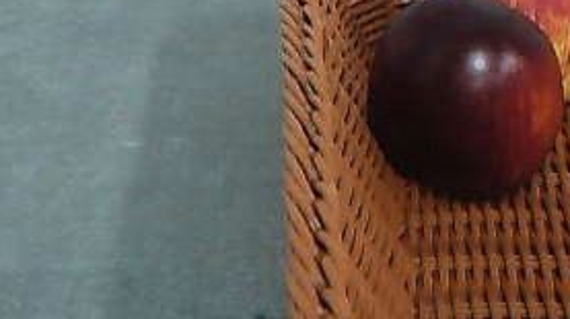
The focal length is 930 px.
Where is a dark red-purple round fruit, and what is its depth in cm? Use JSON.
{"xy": [466, 99], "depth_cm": 29.0}
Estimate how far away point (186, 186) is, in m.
0.346
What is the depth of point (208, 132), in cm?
37.5
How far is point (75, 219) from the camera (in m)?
0.332
